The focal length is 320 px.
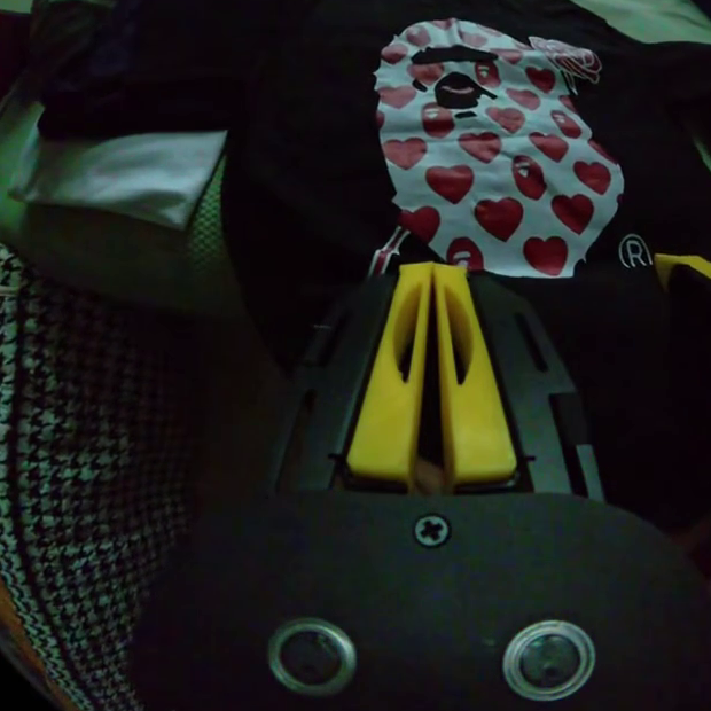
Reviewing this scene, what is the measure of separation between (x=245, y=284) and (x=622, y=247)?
17.71 inches

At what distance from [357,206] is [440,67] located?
0.262 metres

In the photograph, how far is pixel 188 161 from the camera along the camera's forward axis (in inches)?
13.15

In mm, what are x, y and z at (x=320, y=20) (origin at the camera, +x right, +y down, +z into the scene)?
(-98, -511, 333)

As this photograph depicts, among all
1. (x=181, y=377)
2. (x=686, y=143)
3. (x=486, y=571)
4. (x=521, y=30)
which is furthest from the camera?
(x=181, y=377)

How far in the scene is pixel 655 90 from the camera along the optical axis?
0.259 m

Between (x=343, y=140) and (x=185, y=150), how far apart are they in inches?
8.17

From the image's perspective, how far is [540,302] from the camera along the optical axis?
28.4 cm

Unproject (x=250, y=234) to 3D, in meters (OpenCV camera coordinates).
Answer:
(-0.124, -0.130, 0.346)

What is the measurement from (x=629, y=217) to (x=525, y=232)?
154 mm

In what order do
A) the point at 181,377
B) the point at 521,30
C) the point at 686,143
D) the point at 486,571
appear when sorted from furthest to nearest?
the point at 181,377 → the point at 521,30 → the point at 686,143 → the point at 486,571

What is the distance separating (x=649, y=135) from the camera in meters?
0.268

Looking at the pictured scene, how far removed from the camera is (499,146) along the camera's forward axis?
301mm

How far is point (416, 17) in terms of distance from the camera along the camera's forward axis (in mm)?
330

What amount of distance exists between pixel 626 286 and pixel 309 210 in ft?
1.227

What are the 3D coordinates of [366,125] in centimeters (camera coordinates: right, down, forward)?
(0.0, -27.7, 33.0)

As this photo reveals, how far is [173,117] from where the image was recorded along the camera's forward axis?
32.2 cm

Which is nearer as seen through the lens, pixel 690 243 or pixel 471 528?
pixel 471 528

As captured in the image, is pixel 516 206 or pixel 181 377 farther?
pixel 181 377

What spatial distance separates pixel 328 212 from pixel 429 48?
321mm

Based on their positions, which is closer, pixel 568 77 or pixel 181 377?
pixel 568 77

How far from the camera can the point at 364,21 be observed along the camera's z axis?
333 mm

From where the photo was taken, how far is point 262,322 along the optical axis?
1.182 feet
